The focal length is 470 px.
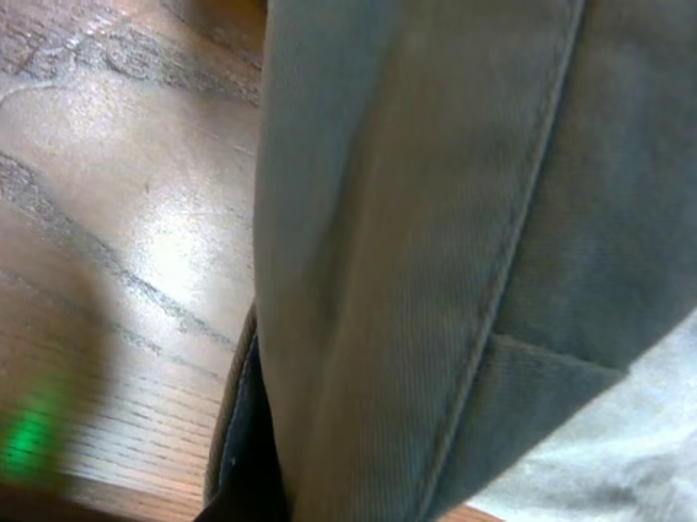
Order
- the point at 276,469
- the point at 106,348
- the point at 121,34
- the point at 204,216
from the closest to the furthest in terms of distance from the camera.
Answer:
the point at 276,469 < the point at 121,34 < the point at 204,216 < the point at 106,348

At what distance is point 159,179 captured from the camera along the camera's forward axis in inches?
4.20

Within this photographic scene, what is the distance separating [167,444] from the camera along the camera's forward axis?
0.552 ft

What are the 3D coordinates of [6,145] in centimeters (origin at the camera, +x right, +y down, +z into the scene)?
(-7.5, -2.5, 9.6)

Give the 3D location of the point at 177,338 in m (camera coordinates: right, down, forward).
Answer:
(-0.051, 0.023, 0.138)

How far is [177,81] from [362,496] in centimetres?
8.4

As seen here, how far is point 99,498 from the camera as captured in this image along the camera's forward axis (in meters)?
0.18

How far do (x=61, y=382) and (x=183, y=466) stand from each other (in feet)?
0.20

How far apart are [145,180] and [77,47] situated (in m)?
0.03

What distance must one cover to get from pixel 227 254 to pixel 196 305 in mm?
20

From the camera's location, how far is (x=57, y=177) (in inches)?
4.01

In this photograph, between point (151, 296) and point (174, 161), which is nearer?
point (174, 161)

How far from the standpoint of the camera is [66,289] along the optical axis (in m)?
0.12

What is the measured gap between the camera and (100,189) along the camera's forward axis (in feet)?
0.35

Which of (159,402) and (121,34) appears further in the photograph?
(159,402)

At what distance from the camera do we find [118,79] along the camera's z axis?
9.2cm

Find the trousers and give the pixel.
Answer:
(492, 218)

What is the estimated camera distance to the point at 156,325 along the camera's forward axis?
13.3 cm
